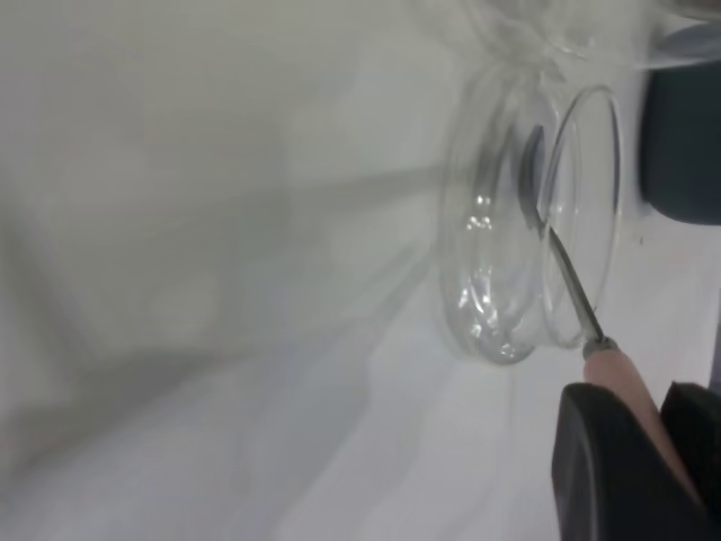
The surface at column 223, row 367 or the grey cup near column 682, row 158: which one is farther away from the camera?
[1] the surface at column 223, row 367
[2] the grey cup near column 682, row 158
[2] the grey cup near column 682, row 158
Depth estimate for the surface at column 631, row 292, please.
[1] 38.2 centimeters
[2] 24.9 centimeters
[1] 38.2 centimeters
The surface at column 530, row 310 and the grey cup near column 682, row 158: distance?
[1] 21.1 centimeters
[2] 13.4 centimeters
[2] 13.4 centimeters
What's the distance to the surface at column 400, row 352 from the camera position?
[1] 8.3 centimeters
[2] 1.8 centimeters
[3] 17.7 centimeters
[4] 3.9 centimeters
[3] 17.7 centimeters
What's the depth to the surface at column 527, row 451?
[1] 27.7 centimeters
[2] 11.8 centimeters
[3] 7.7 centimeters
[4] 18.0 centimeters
[1] 27.7 centimeters
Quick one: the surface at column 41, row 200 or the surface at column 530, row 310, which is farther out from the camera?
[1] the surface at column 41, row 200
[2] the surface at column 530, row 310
[2] the surface at column 530, row 310
